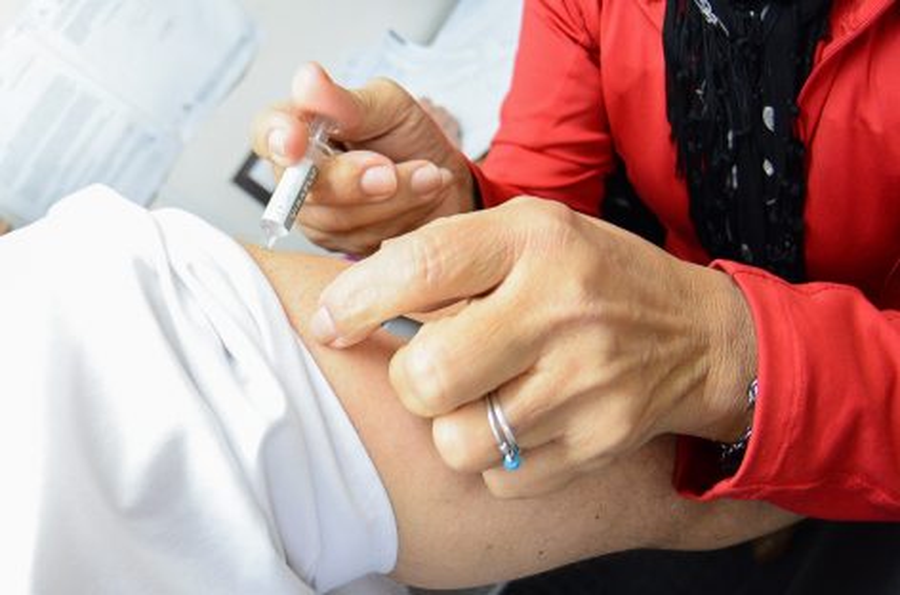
What is the depth value of the spot at pixel (792, 132)?
Answer: 42 cm
Is it the silver ring located at (502, 433) or the syringe located at (296, 184) that's closer to the camera?
Answer: the silver ring
Who is nearer to the camera, the spot at pixel (876, 178) or the spot at pixel (311, 420)?
Answer: the spot at pixel (311, 420)
Give the depth of the spot at pixel (807, 124) relative to the camera.
Answer: 42 cm
What distance is there between the silver ring located at (502, 433) and the syringe located at (296, 184)?
Answer: 13 cm
Now find how far the spot at pixel (311, 420) is from the spot at pixel (876, 178).
Answer: 24 cm
